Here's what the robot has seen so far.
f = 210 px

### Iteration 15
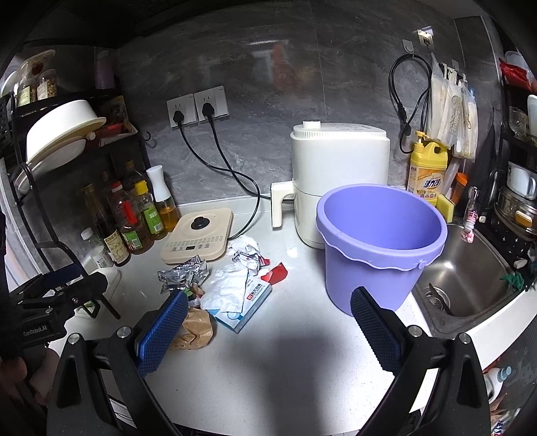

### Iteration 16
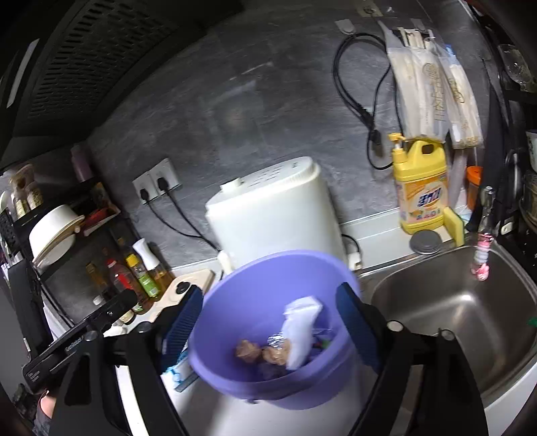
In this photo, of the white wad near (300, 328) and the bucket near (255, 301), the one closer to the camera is the white wad.

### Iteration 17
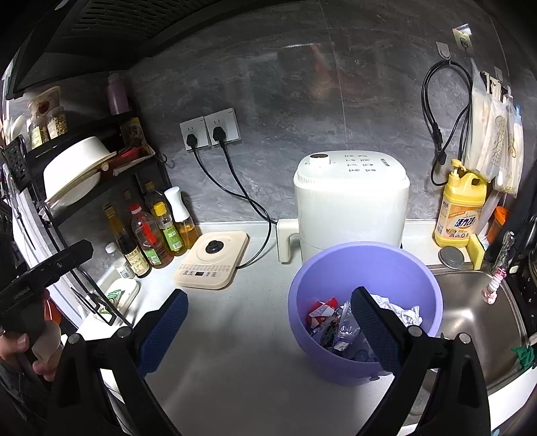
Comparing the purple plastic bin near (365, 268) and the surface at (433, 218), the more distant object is the surface at (433, 218).
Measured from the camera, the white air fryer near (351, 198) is 11 in away.
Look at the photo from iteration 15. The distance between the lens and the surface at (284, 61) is 16 in.
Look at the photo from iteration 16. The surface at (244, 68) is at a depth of 15 in.
